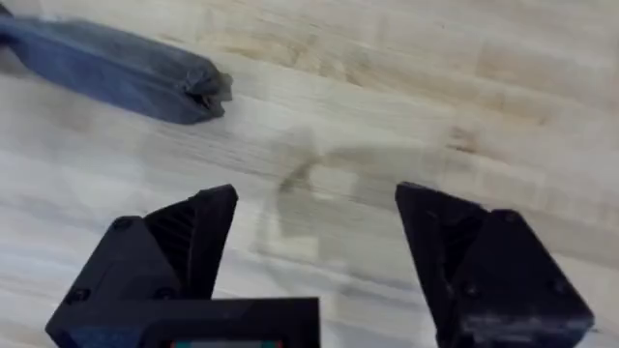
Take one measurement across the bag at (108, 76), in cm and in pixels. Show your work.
Actual size ≈ 8.4 cm
Endpoints: (101, 101), (123, 31)
Size in pixels = √((123 - 101)² + (101 - 31)²) = 73 px
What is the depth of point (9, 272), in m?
0.421
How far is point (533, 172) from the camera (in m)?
0.427
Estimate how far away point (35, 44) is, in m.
0.333
